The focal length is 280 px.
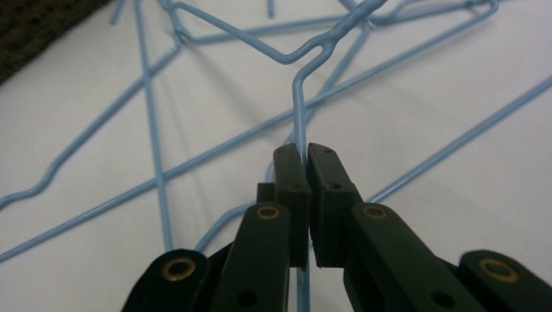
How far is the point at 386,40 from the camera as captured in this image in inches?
7.93

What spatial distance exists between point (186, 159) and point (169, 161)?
0.01 metres

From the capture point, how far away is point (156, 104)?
0.687 ft

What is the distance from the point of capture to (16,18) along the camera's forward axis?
22.0 cm

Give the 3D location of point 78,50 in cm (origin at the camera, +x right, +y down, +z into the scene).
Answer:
(-16.9, -9.1, 24.2)

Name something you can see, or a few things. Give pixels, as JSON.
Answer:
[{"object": "light-blue wire hanger", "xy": [300, 117]}]

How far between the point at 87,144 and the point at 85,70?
0.234ft

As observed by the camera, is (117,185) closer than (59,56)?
Yes

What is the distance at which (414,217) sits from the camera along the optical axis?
15.6cm

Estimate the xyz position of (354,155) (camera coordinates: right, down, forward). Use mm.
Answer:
(49, 0, 174)

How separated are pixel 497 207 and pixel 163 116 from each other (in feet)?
0.71

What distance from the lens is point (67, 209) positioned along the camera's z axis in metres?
0.19

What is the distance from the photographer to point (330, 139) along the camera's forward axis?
0.592 feet

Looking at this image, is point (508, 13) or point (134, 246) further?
point (508, 13)

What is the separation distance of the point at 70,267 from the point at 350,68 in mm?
223

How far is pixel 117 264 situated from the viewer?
170 mm

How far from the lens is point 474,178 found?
0.522 feet
